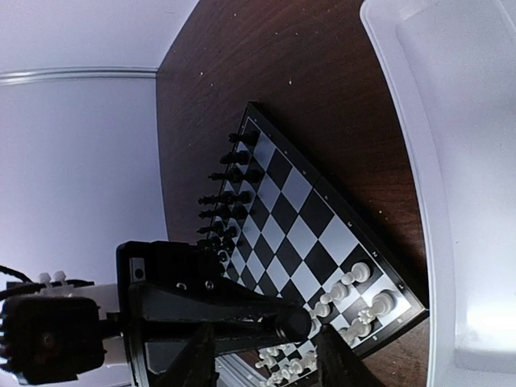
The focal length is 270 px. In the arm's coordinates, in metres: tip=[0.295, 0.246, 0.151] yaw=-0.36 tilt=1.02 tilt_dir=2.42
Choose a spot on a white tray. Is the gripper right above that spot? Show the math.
White tray: at (447, 52)
Spot straight below the gripper: (300, 323)
Gap right in the picture ~ 0.018 m
Gap up in the picture ~ 0.137 m
Picture right, in the arm's axes = (cos(yaw), sin(yaw)) = (cos(-0.36), sin(-0.36)) = (0.936, -0.352)
Picture up, in the arm's axes = (-sin(yaw), cos(yaw)) = (0.352, 0.936)
Move = gap right * picture right + gap up * picture up = 0.018 * (0.936, -0.352) + 0.137 * (0.352, 0.936) = (0.065, 0.122) m
Target = tip + move = (0.295, 0.246) + (0.065, 0.122) = (0.360, 0.368) m
Distance to move = sqrt(0.065**2 + 0.122**2) = 0.138 m
Lined up (within 0.02 m)? 0.138 >= 0.02, so no
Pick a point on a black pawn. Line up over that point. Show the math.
Black pawn: at (234, 157)
Spot straight below the gripper: (300, 323)
Gap right in the picture ~ -0.213 m
Gap up in the picture ~ 0.070 m
Picture right, in the arm's axes = (cos(yaw), sin(yaw)) = (cos(-0.36), sin(-0.36)) = (0.936, -0.352)
Picture up, in the arm's axes = (-sin(yaw), cos(yaw)) = (0.352, 0.936)
Move = gap right * picture right + gap up * picture up = -0.213 * (0.936, -0.352) + 0.070 * (0.352, 0.936) = (-0.175, 0.140) m
Target = tip + move = (0.295, 0.246) + (-0.175, 0.140) = (0.120, 0.386) m
Distance to move = sqrt((-0.175)**2 + 0.140**2) = 0.224 m
Already lined up (within 0.02 m)? 0.224 >= 0.02, so no
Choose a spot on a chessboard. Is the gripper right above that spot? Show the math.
Chessboard: at (293, 233)
Spot straight below the gripper: (300, 323)
Gap right in the picture ~ -0.130 m
Gap up in the picture ~ -0.005 m, ignoring height (the point only appears above the landing spot because of the viewpoint)
Picture right, in the arm's axes = (cos(yaw), sin(yaw)) = (cos(-0.36), sin(-0.36)) = (0.936, -0.352)
Picture up, in the arm's axes = (-sin(yaw), cos(yaw)) = (0.352, 0.936)
Move = gap right * picture right + gap up * picture up = -0.130 * (0.936, -0.352) + (-0.005) * (0.352, 0.936) = (-0.123, 0.041) m
Target = tip + move = (0.295, 0.246) + (-0.123, 0.041) = (0.172, 0.287) m
Distance to move = sqrt((-0.123)**2 + 0.041**2) = 0.130 m
Lined up (within 0.02 m)? 0.130 >= 0.02, so no
